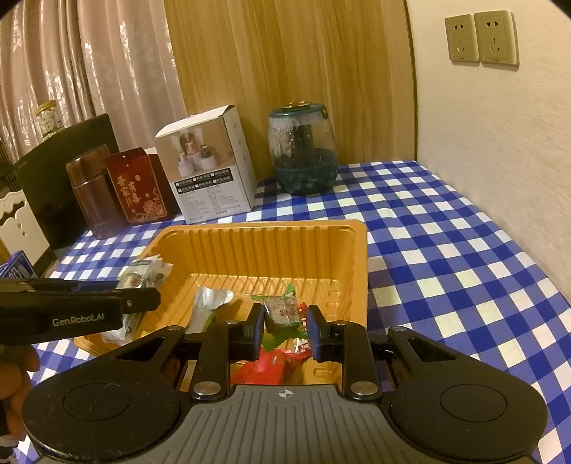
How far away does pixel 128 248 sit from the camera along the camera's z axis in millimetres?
455

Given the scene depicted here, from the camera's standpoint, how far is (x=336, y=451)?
0.118 feet

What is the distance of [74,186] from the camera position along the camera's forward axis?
0.443m

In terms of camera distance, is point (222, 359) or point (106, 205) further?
point (106, 205)

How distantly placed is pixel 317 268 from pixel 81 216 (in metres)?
0.838

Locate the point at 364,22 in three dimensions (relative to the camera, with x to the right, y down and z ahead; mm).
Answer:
(163, -443, 418)

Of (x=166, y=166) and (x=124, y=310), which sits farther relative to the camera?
(x=166, y=166)

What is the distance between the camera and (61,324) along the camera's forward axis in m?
0.091

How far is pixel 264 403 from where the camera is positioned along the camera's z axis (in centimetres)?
5.0

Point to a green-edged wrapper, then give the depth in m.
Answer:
[284,311], 0.136 m

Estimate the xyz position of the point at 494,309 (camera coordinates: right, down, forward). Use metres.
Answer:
(0.228, 0.081, 0.217)

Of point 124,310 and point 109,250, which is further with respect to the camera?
point 109,250

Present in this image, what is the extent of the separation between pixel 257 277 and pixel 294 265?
5.4cm

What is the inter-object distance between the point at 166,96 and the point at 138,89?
177 mm

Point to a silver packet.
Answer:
(211, 298)

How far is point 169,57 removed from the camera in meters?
1.096

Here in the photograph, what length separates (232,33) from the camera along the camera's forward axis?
1.391 feet

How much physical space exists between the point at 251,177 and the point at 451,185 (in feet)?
1.353

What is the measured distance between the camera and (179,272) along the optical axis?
35.0 cm
